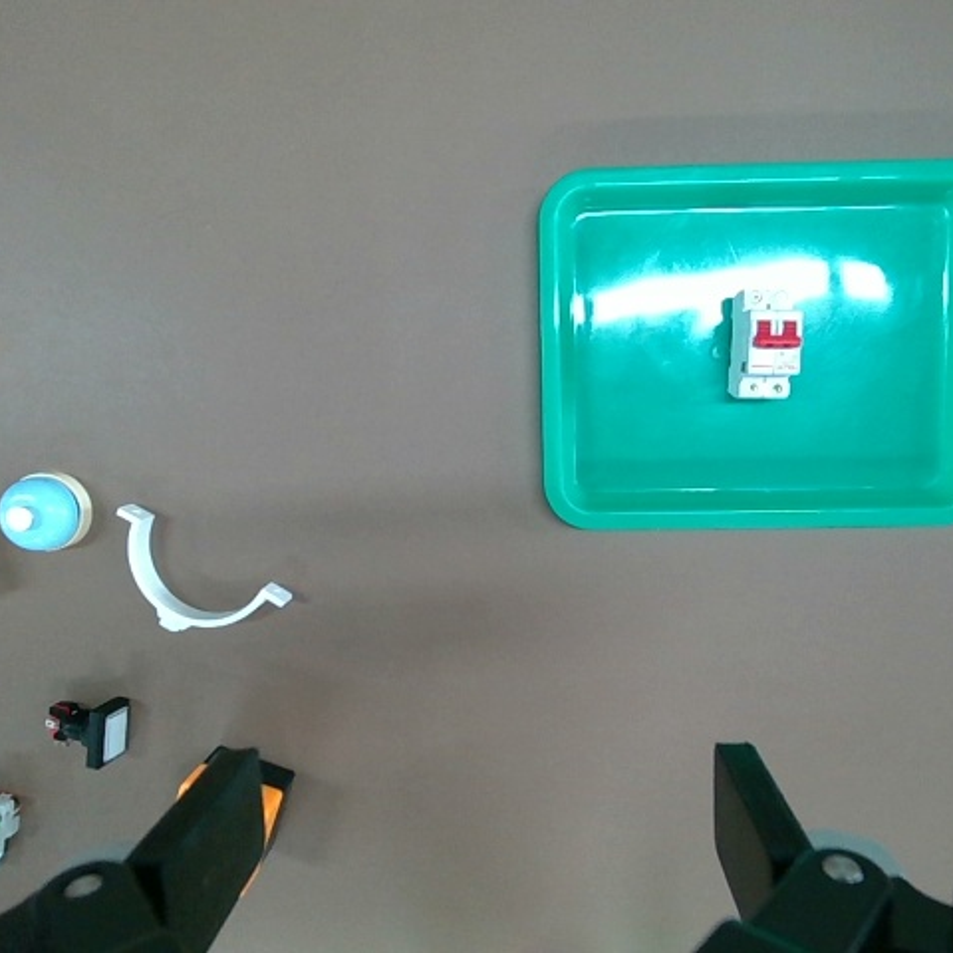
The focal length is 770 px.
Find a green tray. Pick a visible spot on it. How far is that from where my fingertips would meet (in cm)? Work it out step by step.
Where the fingertips would meet: pixel (488, 759), depth ~ 16.4 cm
Green tray: pixel (884, 249), depth ~ 57.2 cm
Ahead = object depth - fingertip depth = 57.2 - 16.4 = 40.8 cm
Right of the fingertips ~ 27.0 cm
Down from the fingertips ~ -23.2 cm
Straight-line distance = sqrt(ahead**2 + right**2 + down**2) = sqrt(40.8**2 + 27.0**2 + (-23.2)**2) = 54.1 cm
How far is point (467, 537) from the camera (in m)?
0.616
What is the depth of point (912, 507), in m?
0.572
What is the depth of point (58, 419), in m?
0.619
